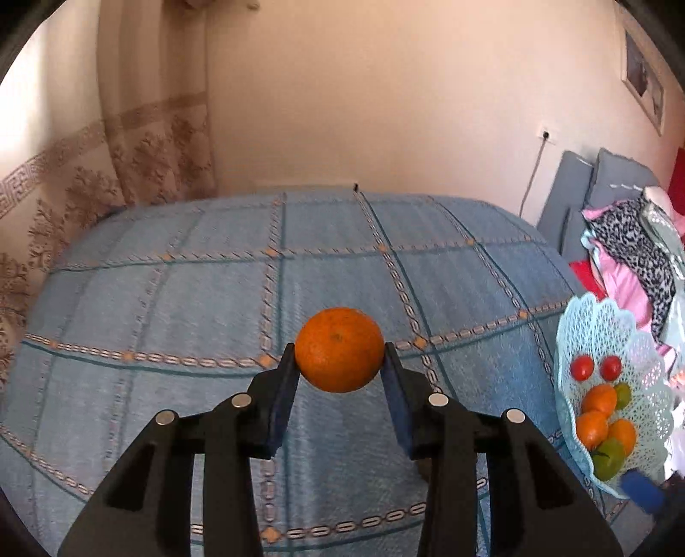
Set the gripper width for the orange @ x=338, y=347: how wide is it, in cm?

Roughly 3.9 centimetres.

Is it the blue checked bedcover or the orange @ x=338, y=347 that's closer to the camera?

It looks like the orange is nearer.

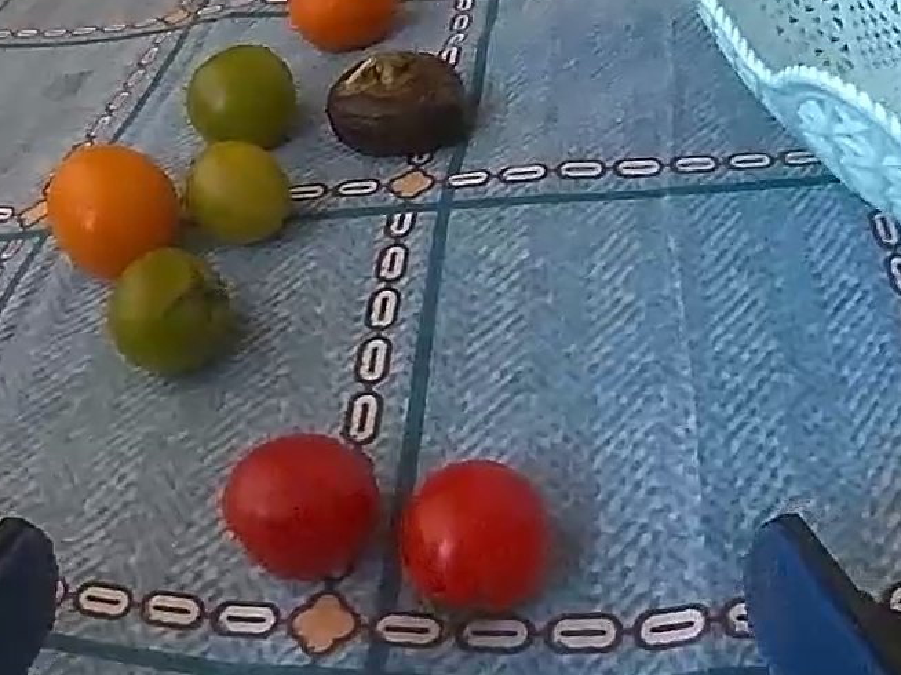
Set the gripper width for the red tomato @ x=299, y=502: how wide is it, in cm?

Roughly 2.8 centimetres.

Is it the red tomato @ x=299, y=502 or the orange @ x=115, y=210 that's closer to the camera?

It looks like the red tomato is nearer.

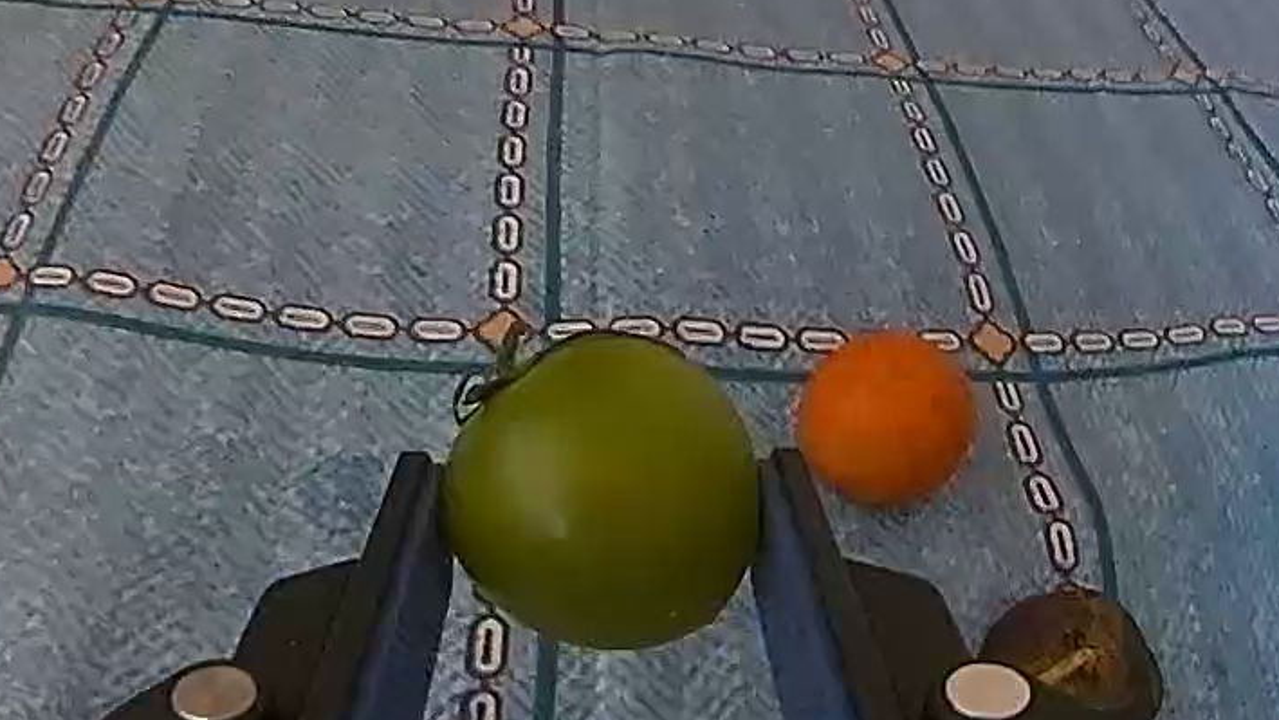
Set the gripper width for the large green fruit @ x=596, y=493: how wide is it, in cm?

Roughly 3.4 centimetres.

